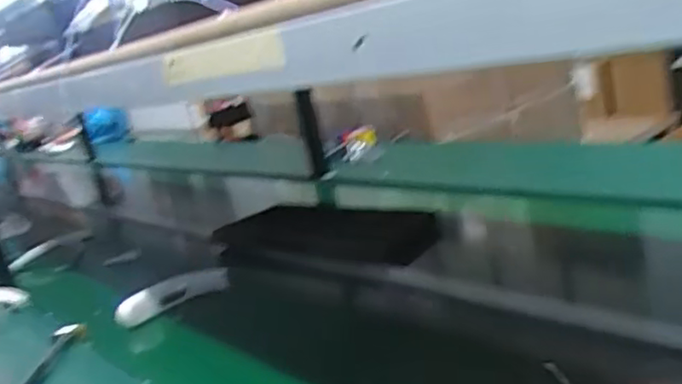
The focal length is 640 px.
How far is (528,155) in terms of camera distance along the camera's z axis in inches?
60.79

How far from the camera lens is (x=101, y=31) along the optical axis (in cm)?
81.0

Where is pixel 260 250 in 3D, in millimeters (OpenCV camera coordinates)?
(-169, 122, 1349)

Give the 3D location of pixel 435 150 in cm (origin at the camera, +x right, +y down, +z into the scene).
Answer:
(28.6, -12.5, 195.4)

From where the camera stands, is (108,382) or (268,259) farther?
(268,259)

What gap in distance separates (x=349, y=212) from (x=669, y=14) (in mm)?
1212

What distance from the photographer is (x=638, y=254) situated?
1.064 metres

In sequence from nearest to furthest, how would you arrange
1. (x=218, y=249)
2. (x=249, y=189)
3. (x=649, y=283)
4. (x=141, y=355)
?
(x=649, y=283) → (x=141, y=355) → (x=218, y=249) → (x=249, y=189)

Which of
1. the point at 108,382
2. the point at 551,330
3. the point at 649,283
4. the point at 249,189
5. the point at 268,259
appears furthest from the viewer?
the point at 249,189

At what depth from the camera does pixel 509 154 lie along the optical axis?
1.599 meters

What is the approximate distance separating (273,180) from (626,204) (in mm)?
1284

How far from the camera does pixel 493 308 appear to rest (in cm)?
89.3

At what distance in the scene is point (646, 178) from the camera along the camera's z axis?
1.258 meters

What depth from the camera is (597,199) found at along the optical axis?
1.245 meters

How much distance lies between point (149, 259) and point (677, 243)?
48.03 inches

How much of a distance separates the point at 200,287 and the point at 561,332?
26.76 inches

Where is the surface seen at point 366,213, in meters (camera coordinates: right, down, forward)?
(0.056, 0.049, 1.440)

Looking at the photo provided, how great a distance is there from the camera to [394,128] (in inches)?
94.94

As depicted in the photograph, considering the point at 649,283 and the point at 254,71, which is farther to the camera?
the point at 649,283

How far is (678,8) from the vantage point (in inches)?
10.21

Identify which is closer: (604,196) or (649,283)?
(649,283)

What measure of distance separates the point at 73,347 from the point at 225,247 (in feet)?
1.868

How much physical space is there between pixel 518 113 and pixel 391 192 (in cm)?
111.1
